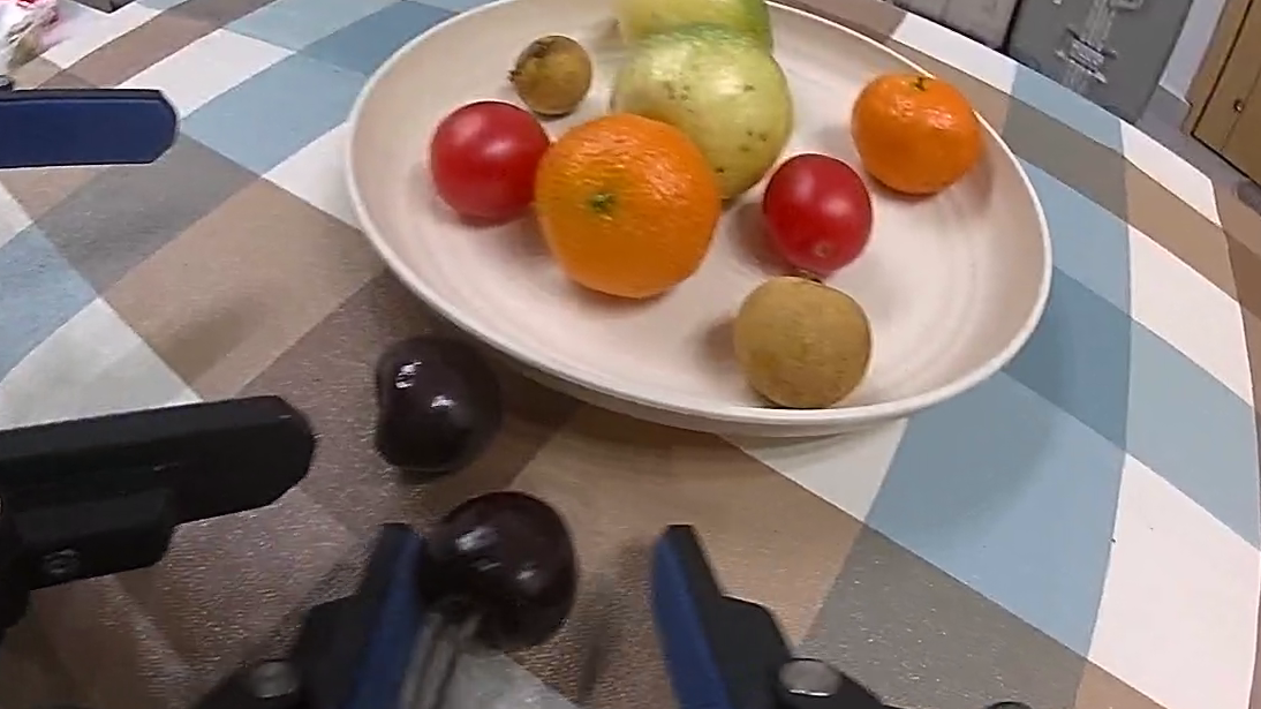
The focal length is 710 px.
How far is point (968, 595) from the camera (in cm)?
12.9
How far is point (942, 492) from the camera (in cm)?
14.5
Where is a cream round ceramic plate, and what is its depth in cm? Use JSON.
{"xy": [949, 280], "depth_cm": 18.0}
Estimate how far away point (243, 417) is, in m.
0.087
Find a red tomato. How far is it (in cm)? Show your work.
Location: (488, 150)
Edge pixels: (467, 220), (502, 101)
Size in the image = √((502 - 467)² + (220 - 101)²) = 124 px
True size ≈ 3.3 cm
Depth = focal length · true size / size in the image = 710 · 3.3 / 124 = 18.9 cm
